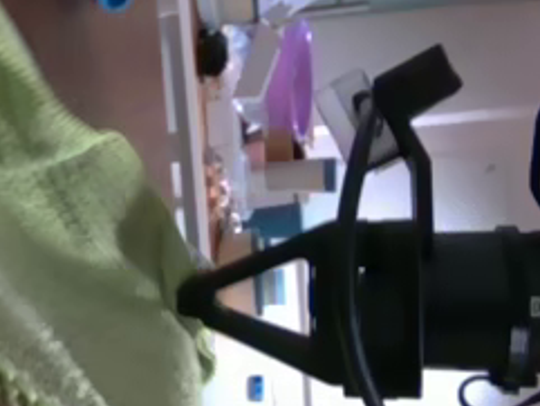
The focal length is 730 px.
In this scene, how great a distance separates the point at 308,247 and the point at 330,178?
1.56 meters

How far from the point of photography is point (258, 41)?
1408mm

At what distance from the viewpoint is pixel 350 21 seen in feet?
10.16

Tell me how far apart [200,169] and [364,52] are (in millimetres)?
2036

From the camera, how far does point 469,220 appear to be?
353.2 cm

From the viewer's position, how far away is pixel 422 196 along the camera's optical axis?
1.013 feet

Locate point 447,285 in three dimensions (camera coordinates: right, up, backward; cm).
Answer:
(6.5, -3.2, -29.1)

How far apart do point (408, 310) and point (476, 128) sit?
3.23 meters

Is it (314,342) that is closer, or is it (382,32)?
(314,342)

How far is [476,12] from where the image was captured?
3147mm

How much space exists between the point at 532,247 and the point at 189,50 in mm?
993

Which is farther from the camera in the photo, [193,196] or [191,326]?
[193,196]

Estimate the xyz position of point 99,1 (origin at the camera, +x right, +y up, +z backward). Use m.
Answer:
(-0.135, 0.159, -0.568)

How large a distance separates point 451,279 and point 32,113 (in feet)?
0.56

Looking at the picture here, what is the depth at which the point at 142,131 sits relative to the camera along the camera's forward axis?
2.513 ft

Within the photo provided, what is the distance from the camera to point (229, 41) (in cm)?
134.2

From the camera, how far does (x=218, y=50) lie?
132.5cm

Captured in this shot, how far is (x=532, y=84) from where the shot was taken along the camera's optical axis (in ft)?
10.78

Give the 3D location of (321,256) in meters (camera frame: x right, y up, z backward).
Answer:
(0.019, -0.022, -0.297)

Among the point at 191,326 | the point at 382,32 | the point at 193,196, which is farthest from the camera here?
the point at 382,32

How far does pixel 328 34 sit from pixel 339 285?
2898 mm

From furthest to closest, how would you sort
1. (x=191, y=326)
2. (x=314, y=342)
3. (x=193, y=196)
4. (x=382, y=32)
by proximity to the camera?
(x=382, y=32) > (x=193, y=196) > (x=191, y=326) > (x=314, y=342)
